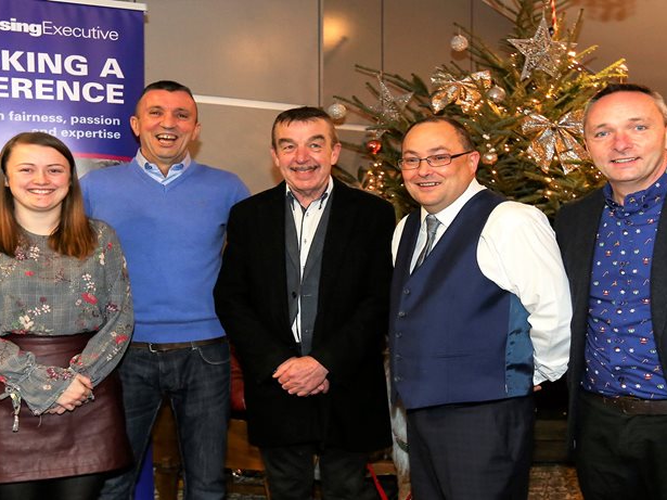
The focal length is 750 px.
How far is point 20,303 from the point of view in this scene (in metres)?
2.22

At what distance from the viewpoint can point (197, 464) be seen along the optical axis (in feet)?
8.81

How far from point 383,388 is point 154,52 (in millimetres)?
2702

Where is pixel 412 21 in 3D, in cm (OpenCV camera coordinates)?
(60, -174, 571)

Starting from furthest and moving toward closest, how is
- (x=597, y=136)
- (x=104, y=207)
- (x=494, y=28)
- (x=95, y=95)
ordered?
(x=494, y=28) > (x=95, y=95) > (x=104, y=207) > (x=597, y=136)

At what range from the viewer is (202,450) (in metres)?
2.68

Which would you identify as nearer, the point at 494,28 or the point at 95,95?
the point at 95,95

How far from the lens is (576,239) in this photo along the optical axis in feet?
7.11

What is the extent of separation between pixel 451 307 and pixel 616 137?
65 centimetres

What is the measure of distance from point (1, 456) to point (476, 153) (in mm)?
1662

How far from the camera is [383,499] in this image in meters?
3.25

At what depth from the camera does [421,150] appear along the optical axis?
89.7 inches

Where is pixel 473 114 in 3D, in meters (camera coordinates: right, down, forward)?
(0.75, -0.73, 4.05)

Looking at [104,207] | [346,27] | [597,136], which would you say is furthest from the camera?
[346,27]

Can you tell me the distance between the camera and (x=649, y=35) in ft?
20.6

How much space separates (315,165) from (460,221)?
0.57m

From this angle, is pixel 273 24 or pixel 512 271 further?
pixel 273 24

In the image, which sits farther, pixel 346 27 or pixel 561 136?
pixel 346 27

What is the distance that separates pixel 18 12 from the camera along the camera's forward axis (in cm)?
322

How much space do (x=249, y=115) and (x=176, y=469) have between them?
2257 millimetres

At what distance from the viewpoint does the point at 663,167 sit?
2033 millimetres

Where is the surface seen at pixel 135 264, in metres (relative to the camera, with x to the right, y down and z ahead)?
(-0.71, 0.05, 2.69)

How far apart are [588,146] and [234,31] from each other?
10.1ft
